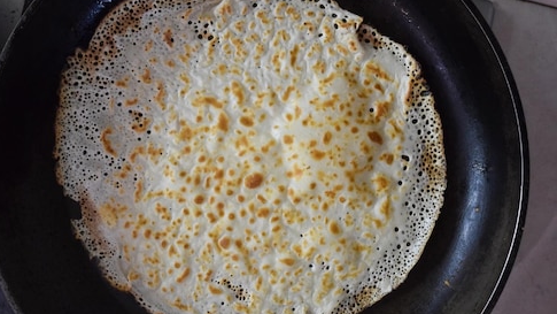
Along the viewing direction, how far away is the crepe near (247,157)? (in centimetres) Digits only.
44.7
